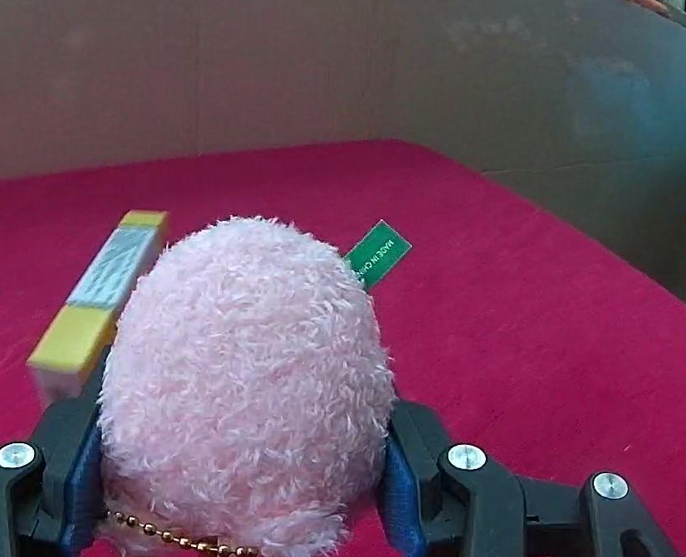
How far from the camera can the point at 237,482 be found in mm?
76

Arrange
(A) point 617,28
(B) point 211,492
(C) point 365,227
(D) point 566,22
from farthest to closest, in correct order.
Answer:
(A) point 617,28 > (D) point 566,22 > (C) point 365,227 > (B) point 211,492

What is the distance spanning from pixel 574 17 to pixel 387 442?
29.76 inches

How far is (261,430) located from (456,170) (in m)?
0.462

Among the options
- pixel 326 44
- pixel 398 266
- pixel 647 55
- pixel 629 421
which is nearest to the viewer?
pixel 629 421

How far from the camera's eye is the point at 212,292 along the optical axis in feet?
0.297

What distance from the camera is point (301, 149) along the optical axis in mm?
500

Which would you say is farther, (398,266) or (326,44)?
(326,44)

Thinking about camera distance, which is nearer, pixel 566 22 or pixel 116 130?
pixel 116 130

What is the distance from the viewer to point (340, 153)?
0.501m

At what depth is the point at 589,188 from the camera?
853 millimetres

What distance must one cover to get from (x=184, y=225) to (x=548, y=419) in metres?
0.266

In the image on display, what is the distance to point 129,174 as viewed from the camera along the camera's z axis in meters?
0.410

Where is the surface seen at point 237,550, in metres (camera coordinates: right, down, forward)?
(-0.015, 0.045, 0.074)

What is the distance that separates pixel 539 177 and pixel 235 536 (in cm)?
77.5

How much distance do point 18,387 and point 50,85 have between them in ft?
0.933

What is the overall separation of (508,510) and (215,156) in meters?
0.444

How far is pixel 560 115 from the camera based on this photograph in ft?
2.328

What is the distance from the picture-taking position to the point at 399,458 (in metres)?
0.088

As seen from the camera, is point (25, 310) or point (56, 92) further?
point (56, 92)

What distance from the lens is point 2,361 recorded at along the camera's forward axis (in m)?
0.207

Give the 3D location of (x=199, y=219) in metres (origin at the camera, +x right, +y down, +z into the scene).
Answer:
(-0.103, -0.042, 0.358)

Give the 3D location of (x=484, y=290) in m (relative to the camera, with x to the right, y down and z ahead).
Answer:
(0.092, 0.009, 0.323)
